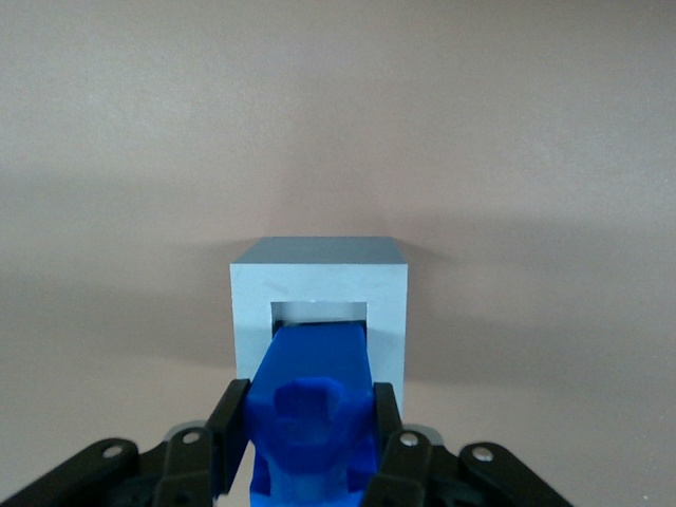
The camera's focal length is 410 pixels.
larger camera distance the spot at (184, 398) or the spot at (605, 30)	the spot at (184, 398)
Distance (the spot at (585, 381), the spot at (605, 30))	24.1 centimeters
farther target (the spot at (341, 352), the spot at (18, 421))	the spot at (18, 421)
the spot at (585, 381) z-depth	30.1 centimeters
distance camera to the spot at (71, 186)	27.6 centimeters
